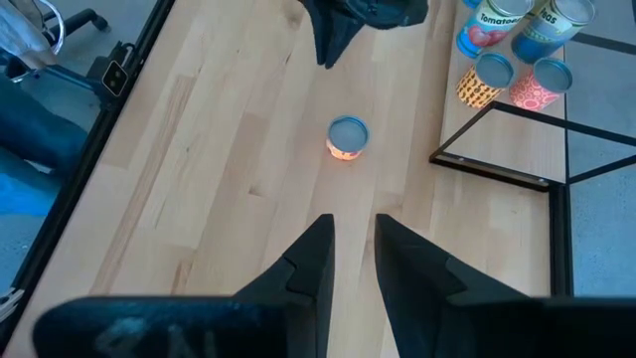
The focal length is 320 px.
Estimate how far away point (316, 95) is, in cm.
55.3
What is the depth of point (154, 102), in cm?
52.4
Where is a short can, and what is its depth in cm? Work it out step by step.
Location: (348, 133)
Edge pixels: (344, 159), (351, 116)
Size in pixels = √((351 − 344)² + (159 − 116)²) = 44 px
Physical size ≈ 6.9 cm
Depth = focal length × physical size / size in pixels = 320 × 6.9 / 44 = 50.2 cm
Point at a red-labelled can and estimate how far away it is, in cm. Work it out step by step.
Location: (538, 89)
Edge pixels: (529, 73), (555, 99)
Size in pixels = √((555 − 529)² + (99 − 73)²) = 37 px
Physical size ≈ 5.6 cm
Depth = focal length × physical size / size in pixels = 320 × 5.6 / 37 = 48.4 cm
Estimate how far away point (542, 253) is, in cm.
49.8
